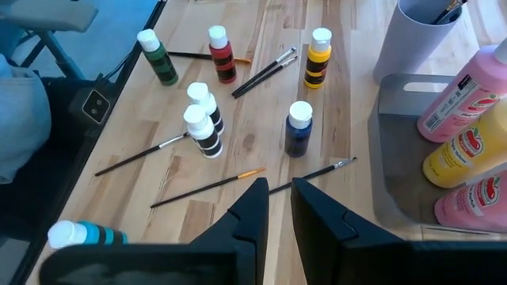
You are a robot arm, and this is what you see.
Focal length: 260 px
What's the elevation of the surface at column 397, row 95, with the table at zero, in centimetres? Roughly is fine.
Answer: 4
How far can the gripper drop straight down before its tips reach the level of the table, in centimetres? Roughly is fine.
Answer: 24
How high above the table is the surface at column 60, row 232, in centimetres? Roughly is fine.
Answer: 10
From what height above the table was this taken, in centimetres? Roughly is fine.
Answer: 35
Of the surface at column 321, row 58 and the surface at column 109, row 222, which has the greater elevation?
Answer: surface at column 321, row 58
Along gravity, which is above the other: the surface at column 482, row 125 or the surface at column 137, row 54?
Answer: surface at column 482, row 125
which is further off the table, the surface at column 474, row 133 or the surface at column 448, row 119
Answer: surface at column 474, row 133
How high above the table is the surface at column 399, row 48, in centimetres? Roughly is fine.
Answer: 8
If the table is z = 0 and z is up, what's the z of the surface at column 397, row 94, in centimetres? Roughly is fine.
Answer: 5
